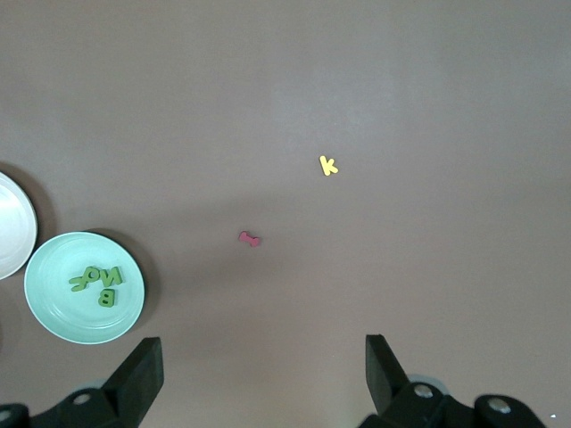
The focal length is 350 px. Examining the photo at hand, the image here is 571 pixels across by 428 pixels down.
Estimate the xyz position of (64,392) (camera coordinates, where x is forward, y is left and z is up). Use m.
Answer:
(0.635, 0.413, -0.330)

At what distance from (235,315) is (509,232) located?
506 millimetres

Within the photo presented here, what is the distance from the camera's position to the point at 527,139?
57.2 centimetres

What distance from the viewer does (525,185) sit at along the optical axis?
586mm

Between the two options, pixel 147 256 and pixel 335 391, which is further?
pixel 335 391

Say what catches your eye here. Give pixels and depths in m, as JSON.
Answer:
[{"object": "plate", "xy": [52, 308], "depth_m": 0.591}, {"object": "red letter", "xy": [250, 238], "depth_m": 0.585}]

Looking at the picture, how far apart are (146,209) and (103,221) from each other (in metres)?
0.079

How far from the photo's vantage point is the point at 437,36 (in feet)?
1.776

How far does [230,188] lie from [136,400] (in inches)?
18.45

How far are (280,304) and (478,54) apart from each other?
20.79 inches

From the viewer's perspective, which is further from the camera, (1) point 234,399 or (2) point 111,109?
(1) point 234,399

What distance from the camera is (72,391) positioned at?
0.635m

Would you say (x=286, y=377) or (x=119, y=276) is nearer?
(x=119, y=276)

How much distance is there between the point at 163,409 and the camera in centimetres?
64.7

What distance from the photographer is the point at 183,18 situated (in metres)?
0.529

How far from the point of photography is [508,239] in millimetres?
602

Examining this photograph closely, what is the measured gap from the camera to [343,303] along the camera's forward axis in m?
0.617

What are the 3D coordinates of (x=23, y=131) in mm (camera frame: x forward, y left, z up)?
(554, 427, 136)
